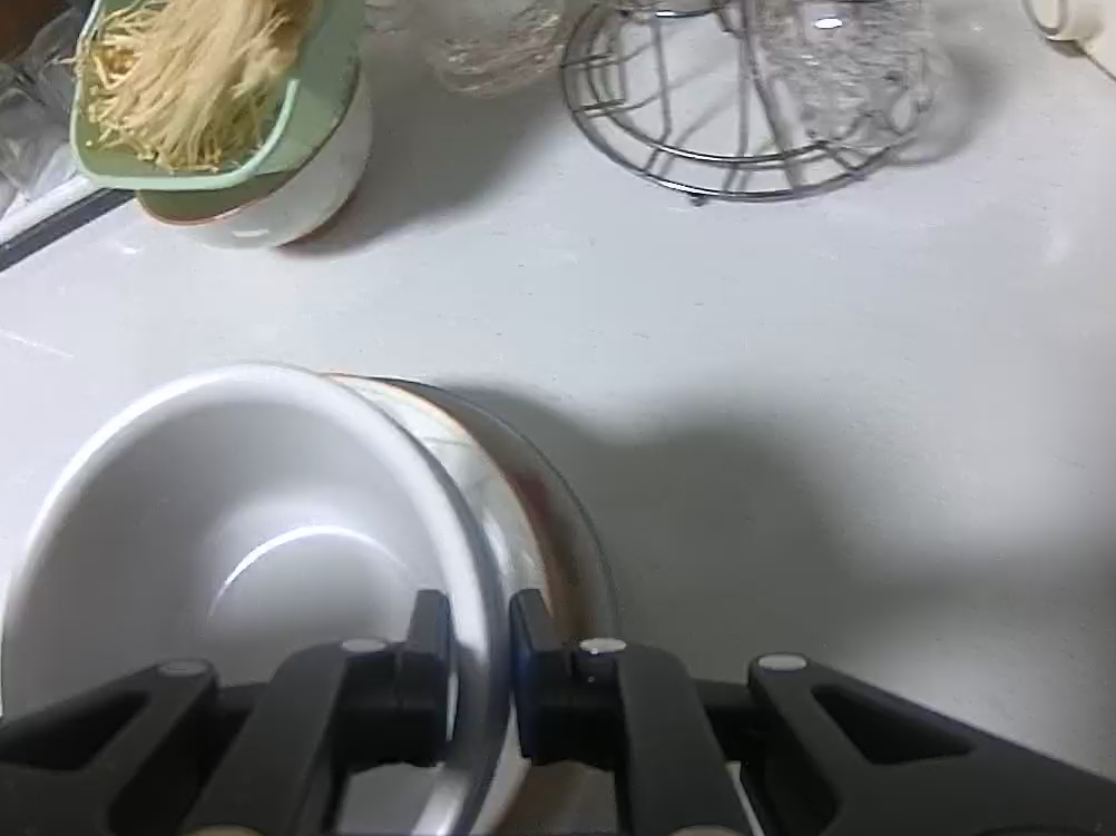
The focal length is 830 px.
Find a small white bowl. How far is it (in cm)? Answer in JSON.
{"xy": [260, 215], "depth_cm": 32.1}
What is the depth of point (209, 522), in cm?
17.7
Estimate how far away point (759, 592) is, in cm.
25.4
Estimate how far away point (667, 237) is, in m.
0.320
